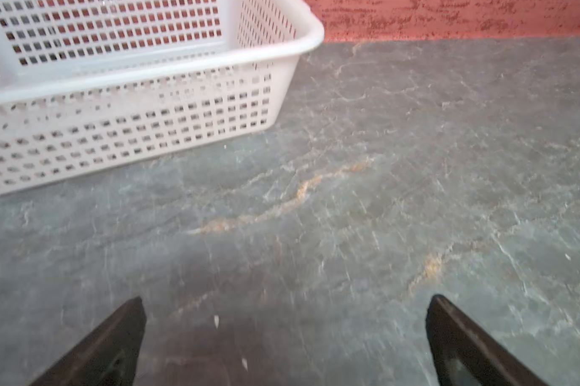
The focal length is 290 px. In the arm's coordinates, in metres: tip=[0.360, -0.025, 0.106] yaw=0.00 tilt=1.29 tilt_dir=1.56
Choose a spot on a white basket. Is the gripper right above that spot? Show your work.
White basket: pixel (103, 145)
Spot straight below the gripper: (277, 383)
Error right in the image ≈ -0.145 m
Error up in the image ≈ 0.141 m
Image right, in the arm's axes = (cos(yaw), sin(yaw)) = (cos(0.00), sin(0.00)) = (1.000, 0.000)
Image up, in the arm's axes = (-sin(yaw), cos(yaw)) = (0.000, 1.000)
Move = error right · image right + error up · image up = -0.145 · (1.000, 0.000) + 0.141 · (0.000, 1.000) = (-0.145, 0.141) m
Goal = tip + move = (0.360, -0.025) + (-0.145, 0.141) = (0.215, 0.116) m
Distance to move = √((-0.145)² + 0.141²) = 0.202 m
Lined up (within 0.02 m)? 0.202 ≥ 0.02, so no
